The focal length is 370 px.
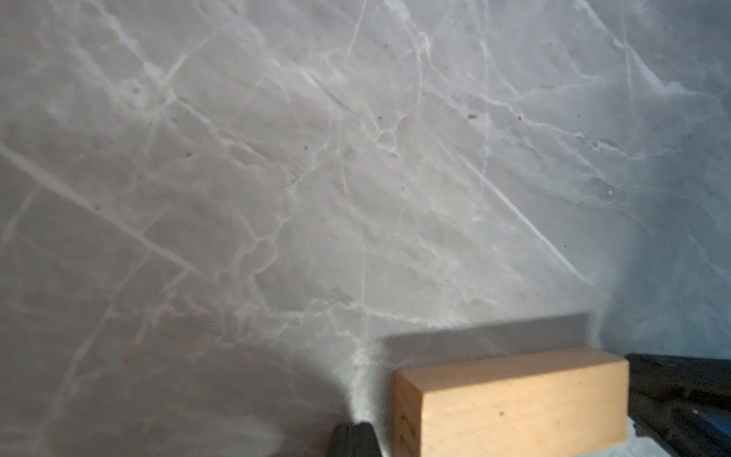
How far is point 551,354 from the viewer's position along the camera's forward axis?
0.122 metres

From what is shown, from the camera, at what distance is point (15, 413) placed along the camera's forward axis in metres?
0.071

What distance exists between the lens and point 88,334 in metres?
0.076

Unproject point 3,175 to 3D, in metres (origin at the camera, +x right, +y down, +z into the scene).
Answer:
(-0.070, -0.010, 0.070)

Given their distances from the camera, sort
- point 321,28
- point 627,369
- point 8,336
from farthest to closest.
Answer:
point 627,369 > point 321,28 > point 8,336

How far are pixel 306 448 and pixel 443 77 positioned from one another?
10.1 centimetres

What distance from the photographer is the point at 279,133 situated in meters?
0.091

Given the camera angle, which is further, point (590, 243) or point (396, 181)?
point (590, 243)

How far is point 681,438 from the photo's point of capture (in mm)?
117

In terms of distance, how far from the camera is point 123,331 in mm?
78

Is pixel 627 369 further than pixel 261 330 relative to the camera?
Yes

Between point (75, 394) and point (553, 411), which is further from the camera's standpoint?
point (553, 411)

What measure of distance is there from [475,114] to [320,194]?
54 mm

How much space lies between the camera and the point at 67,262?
0.074 metres

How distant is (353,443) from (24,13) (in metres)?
0.107

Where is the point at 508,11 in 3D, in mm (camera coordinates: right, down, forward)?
(44, -62, 117)

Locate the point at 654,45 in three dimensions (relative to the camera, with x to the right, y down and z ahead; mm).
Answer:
(108, -64, 144)

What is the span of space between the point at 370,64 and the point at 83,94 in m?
0.066

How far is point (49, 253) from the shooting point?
0.073 metres

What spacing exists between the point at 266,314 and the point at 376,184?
0.042m

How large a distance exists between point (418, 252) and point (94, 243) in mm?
78

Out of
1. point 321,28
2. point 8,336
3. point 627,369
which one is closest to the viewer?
point 8,336

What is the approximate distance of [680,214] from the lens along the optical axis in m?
0.153
